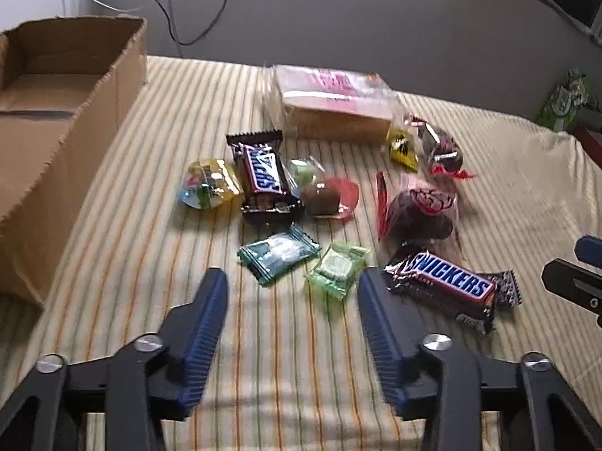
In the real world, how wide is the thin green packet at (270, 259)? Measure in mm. 22
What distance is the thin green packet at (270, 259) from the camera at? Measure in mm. 194
